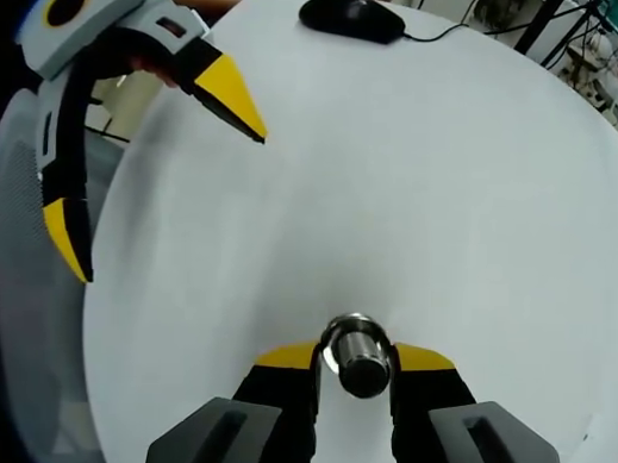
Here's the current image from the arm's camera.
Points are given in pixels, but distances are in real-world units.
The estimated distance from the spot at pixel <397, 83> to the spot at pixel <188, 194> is 19 cm.
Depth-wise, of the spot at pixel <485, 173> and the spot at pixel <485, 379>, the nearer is the spot at pixel <485, 379>.
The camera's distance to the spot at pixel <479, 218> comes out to 15 cm.
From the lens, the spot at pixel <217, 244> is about 16 cm away.
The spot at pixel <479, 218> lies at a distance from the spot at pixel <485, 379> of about 12 cm.
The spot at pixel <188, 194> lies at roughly 18 cm from the camera.
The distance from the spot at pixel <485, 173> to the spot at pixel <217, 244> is 20 cm.
